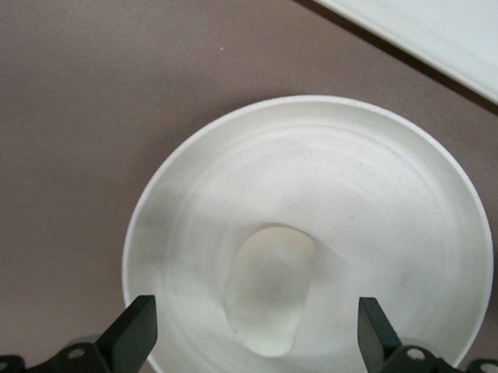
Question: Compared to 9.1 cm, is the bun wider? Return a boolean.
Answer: False

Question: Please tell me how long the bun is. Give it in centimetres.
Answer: 6.9 cm

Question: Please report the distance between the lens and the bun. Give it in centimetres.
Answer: 18.8 cm

